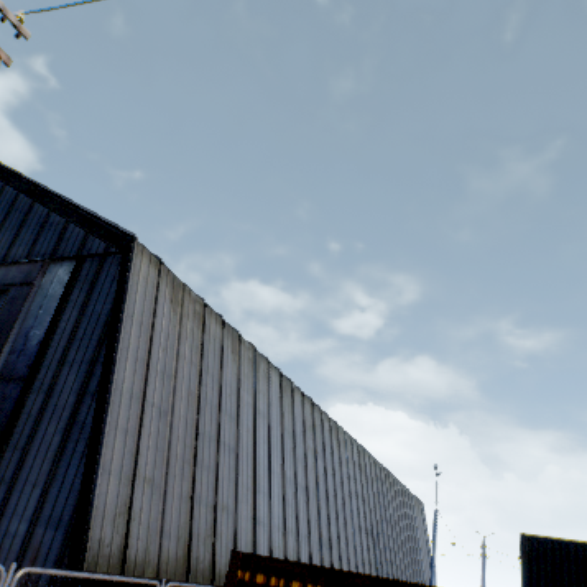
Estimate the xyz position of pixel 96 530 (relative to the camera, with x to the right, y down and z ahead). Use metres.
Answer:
(-4.71, 5.69, 12.58)

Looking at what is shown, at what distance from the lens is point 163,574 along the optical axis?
47.3 feet

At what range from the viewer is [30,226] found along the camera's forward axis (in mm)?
20594

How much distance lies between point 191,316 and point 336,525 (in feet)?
52.3

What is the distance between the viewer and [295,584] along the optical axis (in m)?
11.6

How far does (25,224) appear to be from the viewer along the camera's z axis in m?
20.8

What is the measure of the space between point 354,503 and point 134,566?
21217mm

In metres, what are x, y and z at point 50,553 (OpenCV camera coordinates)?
(-5.91, 6.35, 12.80)

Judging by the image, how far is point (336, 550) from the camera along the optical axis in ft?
89.7

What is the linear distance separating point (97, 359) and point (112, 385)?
1624mm

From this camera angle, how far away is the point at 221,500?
712 inches

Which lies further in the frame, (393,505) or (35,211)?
(393,505)

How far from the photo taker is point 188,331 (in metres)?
18.8

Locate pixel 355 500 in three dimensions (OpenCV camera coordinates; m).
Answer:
(3.93, 13.05, 32.71)

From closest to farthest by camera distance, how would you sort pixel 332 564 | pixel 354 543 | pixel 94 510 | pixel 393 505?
pixel 94 510 → pixel 332 564 → pixel 354 543 → pixel 393 505

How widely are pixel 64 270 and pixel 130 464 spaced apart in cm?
755

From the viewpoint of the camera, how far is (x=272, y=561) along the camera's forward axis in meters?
12.0

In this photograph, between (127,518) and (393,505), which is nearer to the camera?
(127,518)

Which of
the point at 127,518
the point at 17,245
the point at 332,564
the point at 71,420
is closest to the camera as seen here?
the point at 127,518

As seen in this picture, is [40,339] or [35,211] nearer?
[40,339]

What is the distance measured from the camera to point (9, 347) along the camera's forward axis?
17208 mm

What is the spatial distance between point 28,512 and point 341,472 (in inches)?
812

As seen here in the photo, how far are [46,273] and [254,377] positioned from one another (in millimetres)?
9325
